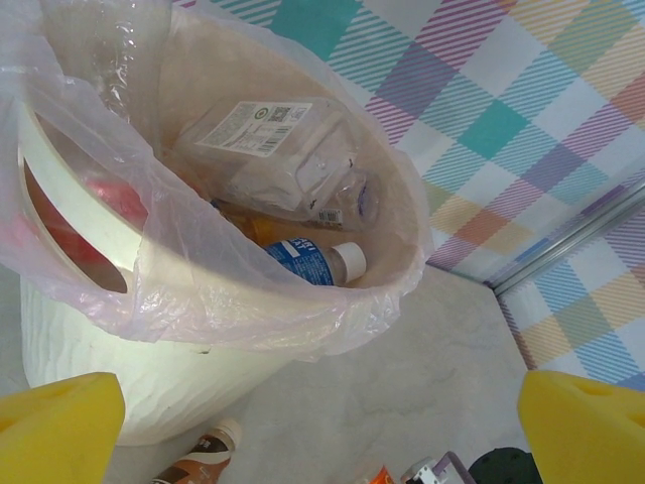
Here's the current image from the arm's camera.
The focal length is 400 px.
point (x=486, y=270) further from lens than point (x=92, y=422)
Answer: yep
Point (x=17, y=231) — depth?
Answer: Around 17.5 cm.
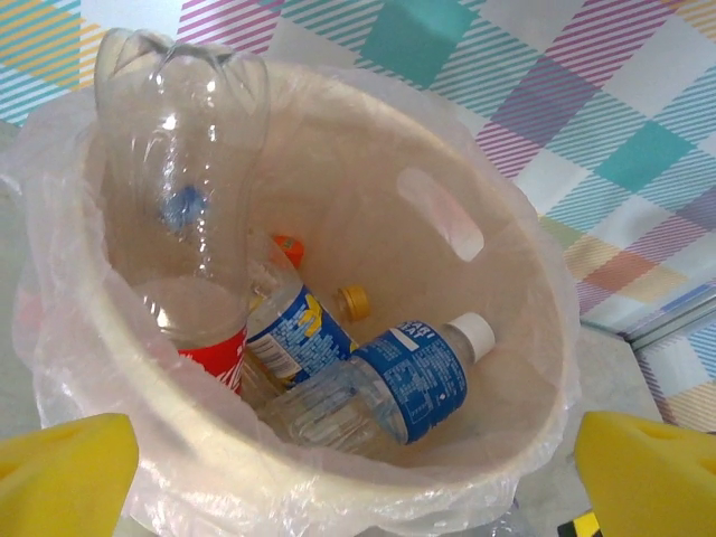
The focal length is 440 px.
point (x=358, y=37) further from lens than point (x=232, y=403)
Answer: yep
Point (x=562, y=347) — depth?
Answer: Around 23.9 cm.
